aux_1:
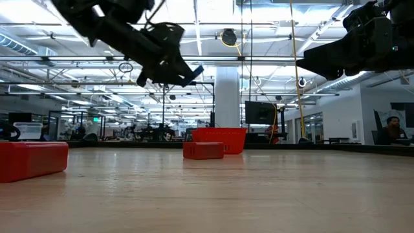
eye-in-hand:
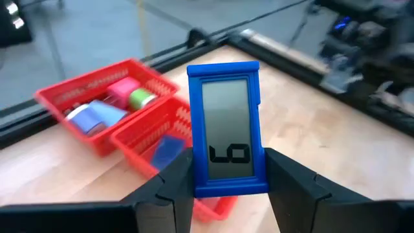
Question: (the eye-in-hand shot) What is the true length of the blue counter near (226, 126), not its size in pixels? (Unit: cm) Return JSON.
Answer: {"estimate_cm": 6.0}

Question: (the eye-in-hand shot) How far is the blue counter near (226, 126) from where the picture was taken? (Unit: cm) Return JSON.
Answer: {"estimate_cm": 9.9}

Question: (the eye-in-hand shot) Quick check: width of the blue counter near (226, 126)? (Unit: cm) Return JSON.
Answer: {"estimate_cm": 3.2}

